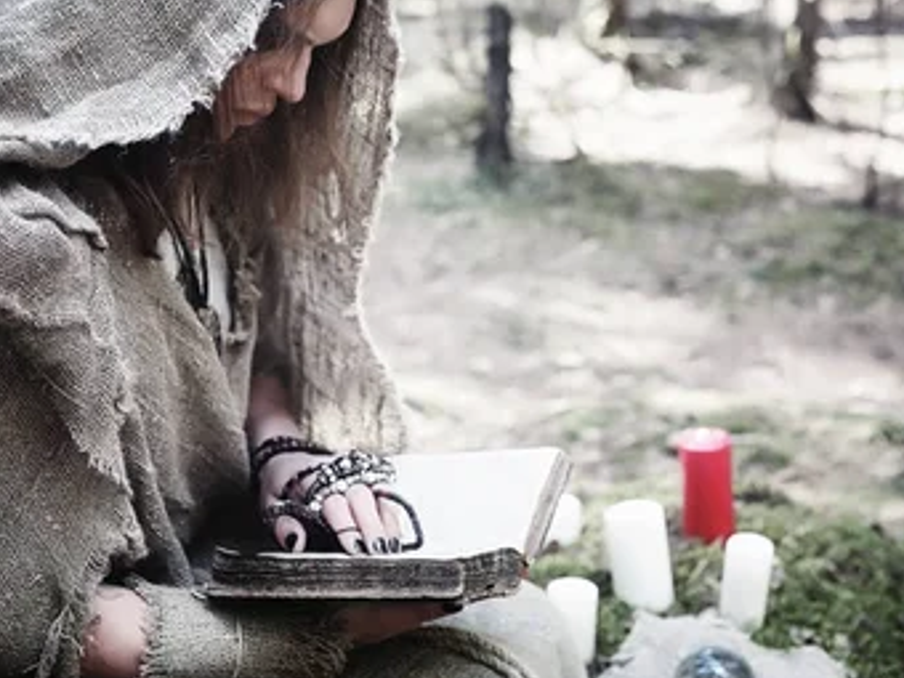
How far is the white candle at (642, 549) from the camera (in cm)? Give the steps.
Edges: (632, 499), (645, 611)
Actual size: about 30.2 cm
Size in pixels = sqrt((645 - 632)^2 + (611 - 499)^2) = 113 px
Focal length: about 1100 px
Distance from the camera = focal length * actual size / size in pixels = 1100 * 30.2 / 113 = 294.0 cm
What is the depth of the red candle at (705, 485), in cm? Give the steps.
Edges: (701, 427), (711, 543)
Actual size: about 35.1 cm
Size in pixels = sqrt((711 - 701)^2 + (543 - 427)^2) = 116 px
Distance from the camera = focal length * actual size / size in pixels = 1100 * 35.1 / 116 = 332.8 cm
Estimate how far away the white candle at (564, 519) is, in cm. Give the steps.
Edges: (575, 495), (560, 546)
Actual size: about 16.0 cm
Size in pixels = sqrt((575 - 560)^2 + (546 - 495)^2) = 53 px
Distance from the camera = focal length * actual size / size in pixels = 1100 * 16.0 / 53 = 332.1 cm
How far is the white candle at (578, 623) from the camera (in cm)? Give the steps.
Edges: (549, 581), (592, 662)
Actual size: about 22.0 cm
Size in pixels = sqrt((592 - 549)^2 + (662 - 581)^2) = 92 px
Distance from the camera = focal length * actual size / size in pixels = 1100 * 22.0 / 92 = 263.0 cm
